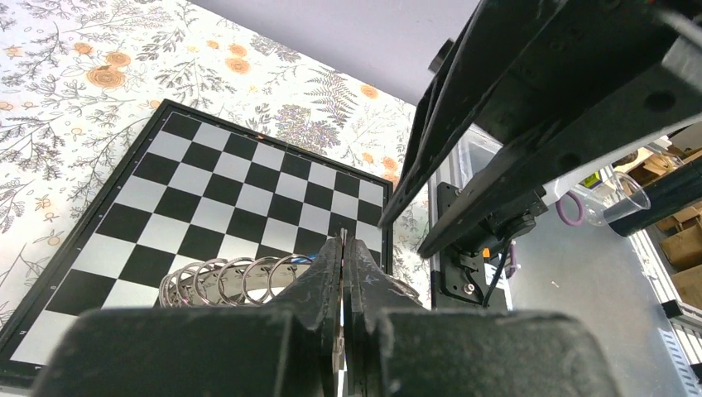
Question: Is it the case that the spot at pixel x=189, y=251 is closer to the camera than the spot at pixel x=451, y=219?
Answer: no

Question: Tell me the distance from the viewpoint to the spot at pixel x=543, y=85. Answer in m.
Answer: 0.143 m

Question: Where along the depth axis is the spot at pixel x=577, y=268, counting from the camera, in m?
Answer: 0.619 m

